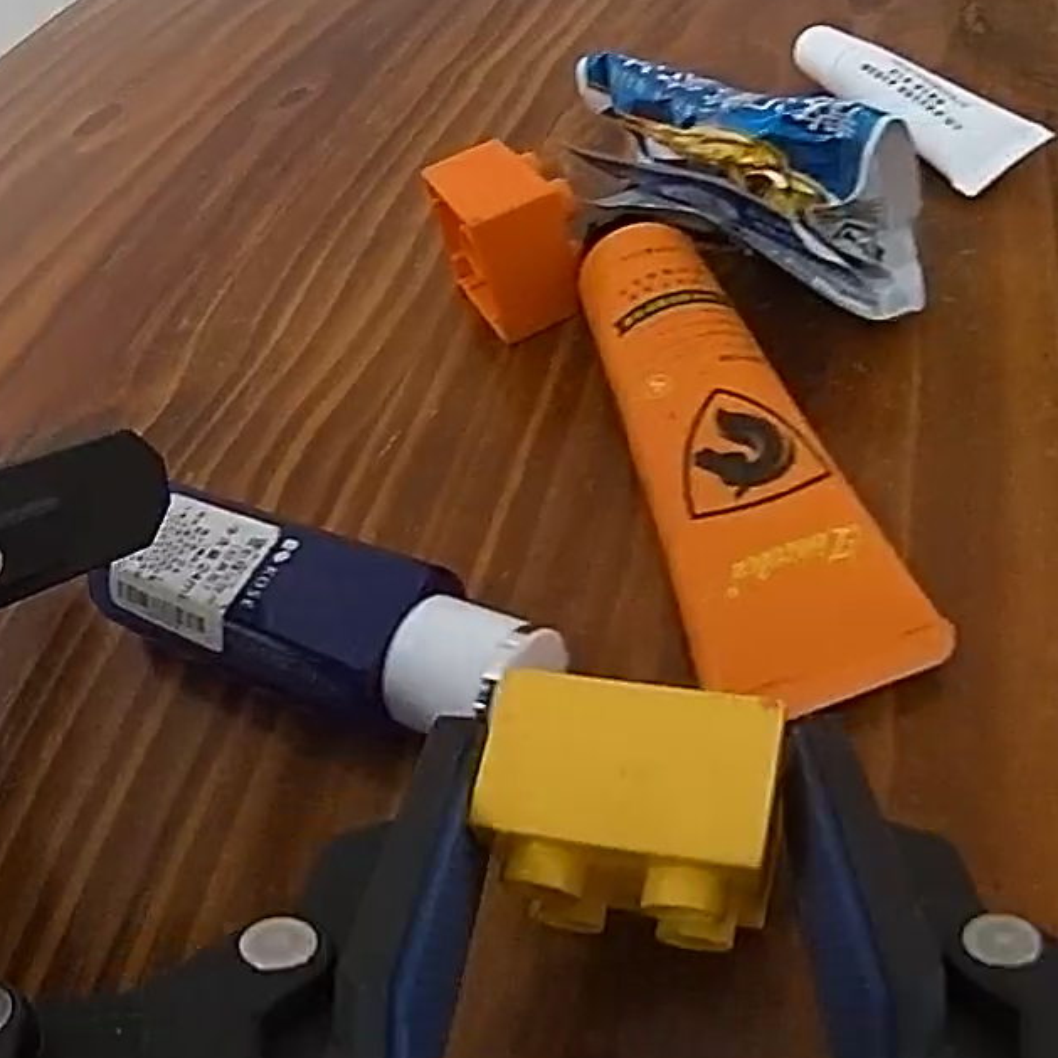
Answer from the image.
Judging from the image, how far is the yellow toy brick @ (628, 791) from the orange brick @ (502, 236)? Straight line: 12.8 centimeters.
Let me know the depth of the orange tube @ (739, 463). About 16.1 centimeters from the camera.
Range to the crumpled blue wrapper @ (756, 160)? Looks like 19.2 centimeters.
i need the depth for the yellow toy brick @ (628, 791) 10.4 centimeters or so.
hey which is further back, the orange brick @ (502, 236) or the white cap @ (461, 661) It's the orange brick.
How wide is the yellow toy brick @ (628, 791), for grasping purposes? Roughly 3.2 centimeters.
